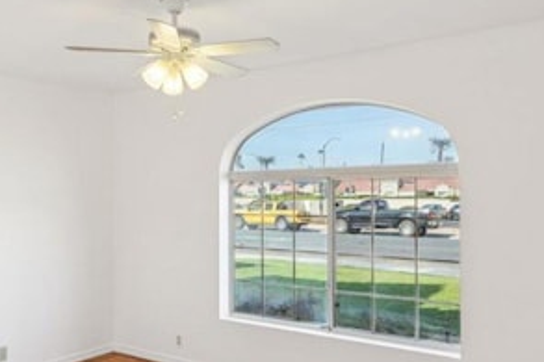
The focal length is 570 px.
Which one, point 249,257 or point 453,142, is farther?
point 249,257

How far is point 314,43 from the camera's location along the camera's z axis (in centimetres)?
405

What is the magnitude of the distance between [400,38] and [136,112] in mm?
2641

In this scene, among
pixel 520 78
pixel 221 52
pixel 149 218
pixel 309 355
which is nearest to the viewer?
pixel 221 52

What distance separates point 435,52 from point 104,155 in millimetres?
3192

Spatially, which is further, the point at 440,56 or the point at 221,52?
the point at 440,56

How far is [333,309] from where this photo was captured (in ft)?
15.2

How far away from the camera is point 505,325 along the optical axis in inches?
150

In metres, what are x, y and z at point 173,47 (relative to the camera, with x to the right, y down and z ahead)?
(-0.51, -0.68, 2.87)

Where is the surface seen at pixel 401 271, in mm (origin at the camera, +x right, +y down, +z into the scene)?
(927, 673, 4348)

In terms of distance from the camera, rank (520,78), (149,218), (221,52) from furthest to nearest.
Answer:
(149,218) > (520,78) > (221,52)

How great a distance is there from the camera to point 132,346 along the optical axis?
5459 millimetres

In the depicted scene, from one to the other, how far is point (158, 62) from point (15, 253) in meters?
2.66

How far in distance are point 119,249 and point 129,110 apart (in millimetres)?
1400

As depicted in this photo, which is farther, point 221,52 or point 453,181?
point 453,181

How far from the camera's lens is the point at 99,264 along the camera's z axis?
5.46 meters

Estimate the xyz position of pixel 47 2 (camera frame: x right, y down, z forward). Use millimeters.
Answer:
(-1224, -969, 2977)

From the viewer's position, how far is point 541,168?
373cm

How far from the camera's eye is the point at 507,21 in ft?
12.2

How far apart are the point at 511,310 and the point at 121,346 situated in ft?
11.7

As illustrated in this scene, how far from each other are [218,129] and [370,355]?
87.3 inches

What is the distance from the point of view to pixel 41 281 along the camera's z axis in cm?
489

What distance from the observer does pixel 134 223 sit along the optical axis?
5.48 m
